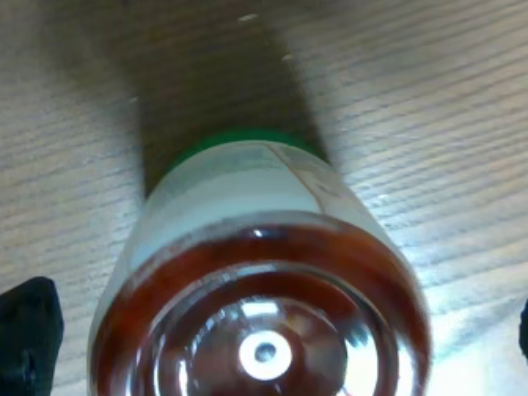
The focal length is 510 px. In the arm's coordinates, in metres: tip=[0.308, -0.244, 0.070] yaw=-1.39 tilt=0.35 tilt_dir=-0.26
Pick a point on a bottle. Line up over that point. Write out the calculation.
Bottle: at (261, 308)
Where the gripper would land: (286, 308)
Gap right in the image ≈ -0.005 m
Gap up in the image ≈ 0.002 m
Image right, in the arm's axes = (cos(yaw), sin(yaw)) = (cos(-1.39), sin(-1.39)) = (0.180, -0.984)
Image up, in the arm's axes = (-sin(yaw), cos(yaw)) = (0.984, 0.180)
Move = gap right × image right + gap up × image up = -0.005 × (0.180, -0.984) + 0.002 × (0.984, 0.180) = (0.001, 0.005) m
New position = tip + move = (0.308, -0.244) + (0.001, 0.005) = (0.309, -0.239) m
Length of the move = √(0.001² + 0.005²) = 0.005 m
Already lined up (within 0.02 m)? 0.005 < 0.02, so yes
